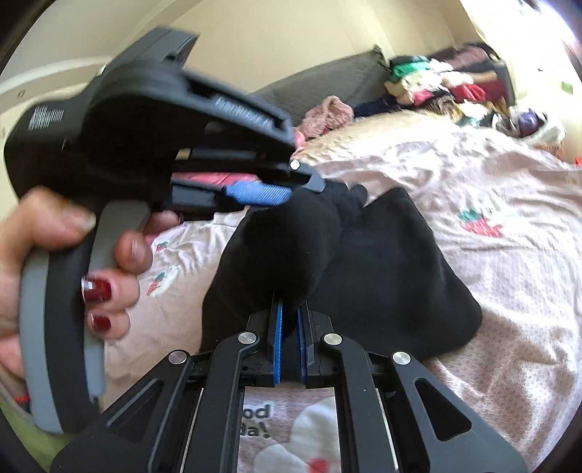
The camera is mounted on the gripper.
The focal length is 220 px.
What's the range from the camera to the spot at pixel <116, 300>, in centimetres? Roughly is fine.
6
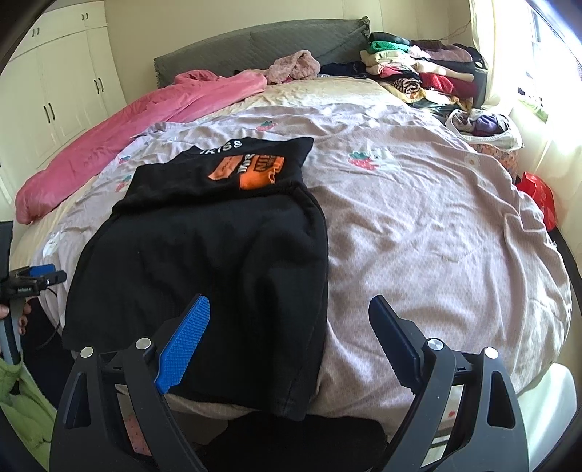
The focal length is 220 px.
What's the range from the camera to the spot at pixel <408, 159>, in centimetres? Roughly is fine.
35
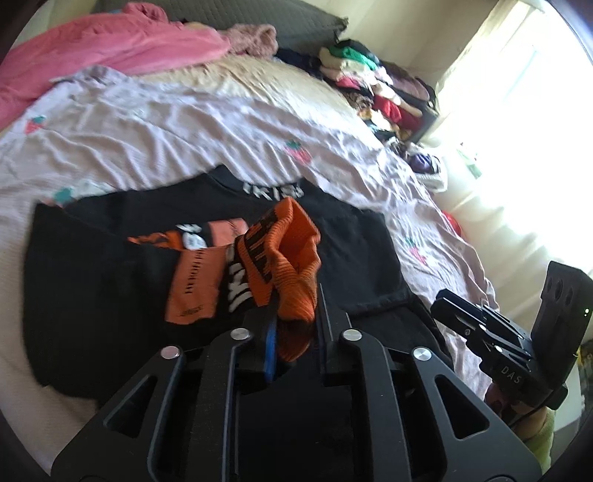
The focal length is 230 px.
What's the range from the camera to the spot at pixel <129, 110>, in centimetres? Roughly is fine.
27
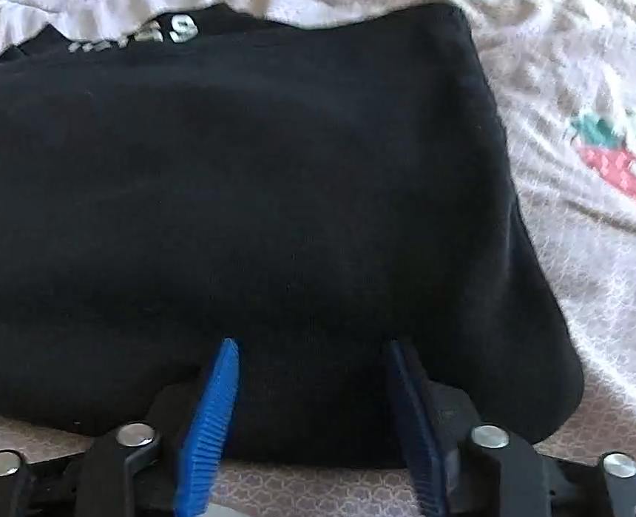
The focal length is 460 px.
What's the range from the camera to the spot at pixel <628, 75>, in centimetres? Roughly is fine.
23
